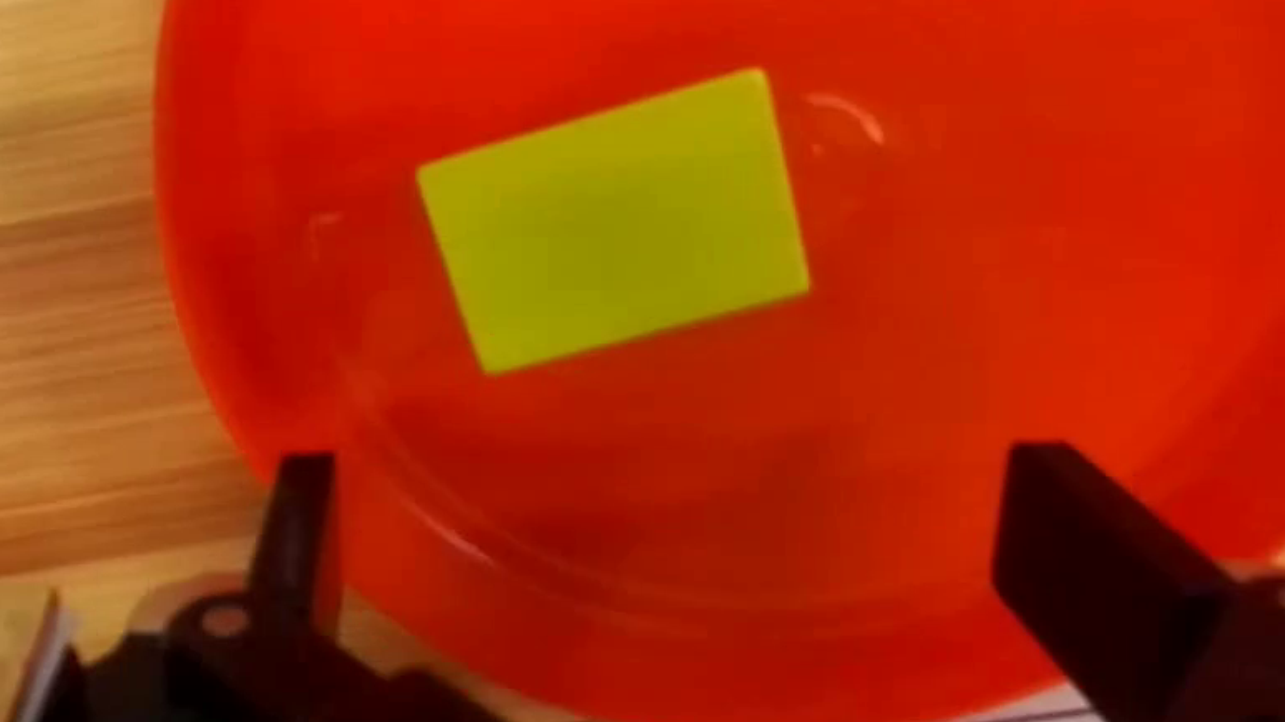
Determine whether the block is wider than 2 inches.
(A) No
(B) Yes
A
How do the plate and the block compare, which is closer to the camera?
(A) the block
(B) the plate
A
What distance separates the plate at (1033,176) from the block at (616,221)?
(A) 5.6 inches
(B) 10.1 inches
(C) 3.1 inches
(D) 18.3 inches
C
